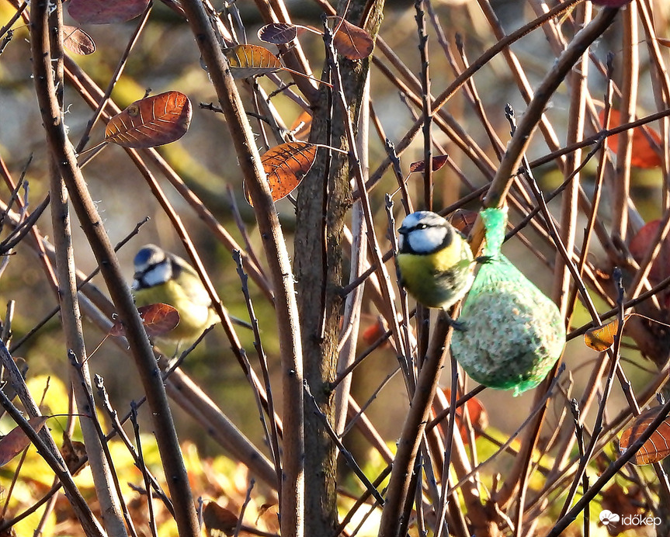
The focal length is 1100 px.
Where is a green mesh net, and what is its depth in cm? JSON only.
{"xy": [507, 322], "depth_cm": 63.0}
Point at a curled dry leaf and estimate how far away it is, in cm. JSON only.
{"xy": [151, 121], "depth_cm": 58.3}
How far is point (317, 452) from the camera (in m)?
0.745
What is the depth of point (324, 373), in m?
0.754
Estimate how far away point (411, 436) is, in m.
0.604
